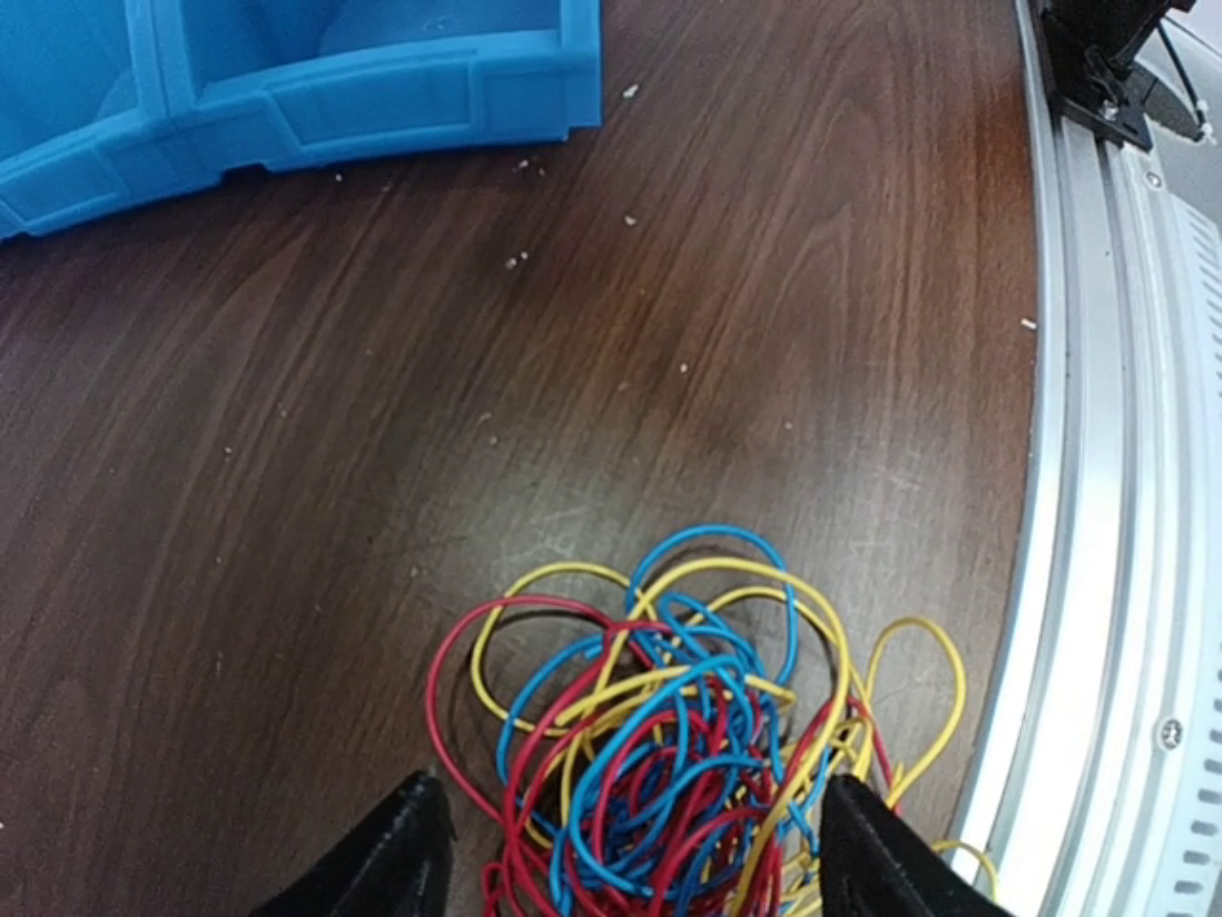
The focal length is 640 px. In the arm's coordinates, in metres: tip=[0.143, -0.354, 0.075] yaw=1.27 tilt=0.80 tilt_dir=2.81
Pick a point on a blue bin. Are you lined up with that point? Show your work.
Blue bin: pixel (277, 71)
Where the gripper would land if lowered vertically: (627, 779)
Gap right in the image ≈ -0.119 m
Gap up in the image ≈ 0.200 m
Image right, in the arm's axes = (cos(yaw), sin(yaw)) = (cos(1.27), sin(1.27)) = (0.296, 0.955)
Image up, in the arm's axes = (-sin(yaw), cos(yaw)) = (-0.955, 0.296)
Move = gap right × image right + gap up × image up = -0.119 × (0.296, 0.955) + 0.200 × (-0.955, 0.296) = (-0.226, -0.054) m
Target = tip + move = (0.143, -0.354) + (-0.226, -0.054) = (-0.083, -0.408) m
Distance to move = √((-0.226)² + (-0.054)²) = 0.232 m
Lined up (within 0.02 m)? 0.232 ≥ 0.02, so no
